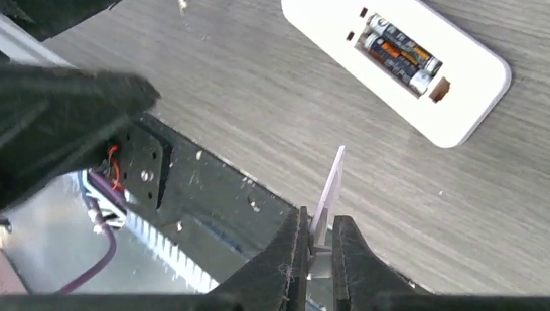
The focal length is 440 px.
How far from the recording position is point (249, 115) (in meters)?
0.314

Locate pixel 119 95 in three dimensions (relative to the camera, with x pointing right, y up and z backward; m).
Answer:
(-0.057, 0.022, -0.171)

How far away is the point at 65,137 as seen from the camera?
17.7 cm

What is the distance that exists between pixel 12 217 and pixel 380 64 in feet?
2.115

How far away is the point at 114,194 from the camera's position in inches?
18.34

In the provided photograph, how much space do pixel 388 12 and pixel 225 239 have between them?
0.221m

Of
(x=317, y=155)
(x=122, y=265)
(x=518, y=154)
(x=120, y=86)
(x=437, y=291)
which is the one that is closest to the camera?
(x=120, y=86)

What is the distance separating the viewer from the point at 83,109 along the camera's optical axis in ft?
0.558

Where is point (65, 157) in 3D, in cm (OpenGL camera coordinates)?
(-8.1, -0.1, -18.3)

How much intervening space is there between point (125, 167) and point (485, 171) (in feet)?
1.056

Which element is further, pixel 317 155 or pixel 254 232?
pixel 254 232

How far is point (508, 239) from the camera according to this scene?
0.669 ft

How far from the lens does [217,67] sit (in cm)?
32.8

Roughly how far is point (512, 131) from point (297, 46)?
0.137m

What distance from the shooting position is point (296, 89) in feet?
0.921

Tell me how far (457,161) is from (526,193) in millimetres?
37

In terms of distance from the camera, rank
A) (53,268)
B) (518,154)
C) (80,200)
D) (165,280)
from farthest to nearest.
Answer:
(53,268) → (80,200) → (165,280) → (518,154)

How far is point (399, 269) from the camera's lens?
0.822 ft

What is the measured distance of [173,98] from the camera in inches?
14.56

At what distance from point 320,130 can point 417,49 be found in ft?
0.287

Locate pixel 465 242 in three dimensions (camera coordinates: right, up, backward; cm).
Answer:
(10.2, -4.6, -21.9)

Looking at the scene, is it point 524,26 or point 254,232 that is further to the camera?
point 254,232

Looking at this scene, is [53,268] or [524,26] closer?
[524,26]
